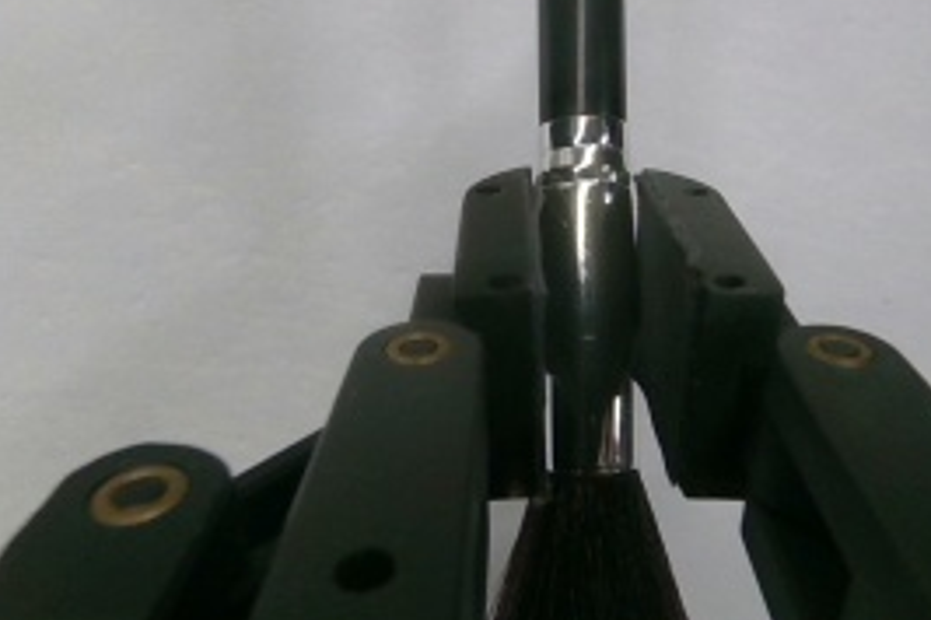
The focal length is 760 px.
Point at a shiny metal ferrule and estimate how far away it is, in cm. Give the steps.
Location: (586, 218)
Opposite edges: (582, 116), (596, 470)
Size in the image = √((596 - 582)² + (470 - 116)²) = 354 px
True size ≈ 4.5 cm
Distance = focal length × true size / size in the image = 760 × 4.5 / 354 = 9.7 cm
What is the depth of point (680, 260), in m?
0.087
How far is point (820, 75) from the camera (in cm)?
18.5
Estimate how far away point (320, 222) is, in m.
0.161
